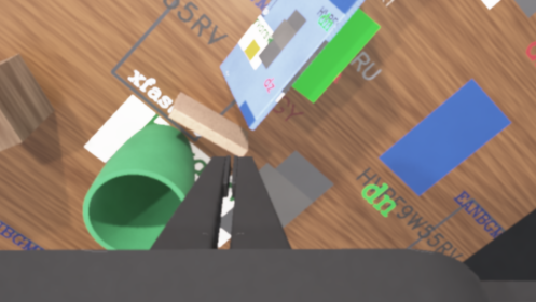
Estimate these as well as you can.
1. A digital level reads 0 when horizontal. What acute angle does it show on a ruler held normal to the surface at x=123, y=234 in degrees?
1
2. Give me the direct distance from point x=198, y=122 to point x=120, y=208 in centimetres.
7.8
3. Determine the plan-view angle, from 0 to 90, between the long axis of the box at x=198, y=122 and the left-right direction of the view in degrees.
34
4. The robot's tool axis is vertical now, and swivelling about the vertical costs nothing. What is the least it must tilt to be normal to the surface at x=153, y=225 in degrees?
87
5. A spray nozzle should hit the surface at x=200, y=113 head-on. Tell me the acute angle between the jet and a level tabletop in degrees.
0
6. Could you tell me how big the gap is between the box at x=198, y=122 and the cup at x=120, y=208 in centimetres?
1.4
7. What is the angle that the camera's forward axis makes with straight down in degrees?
28
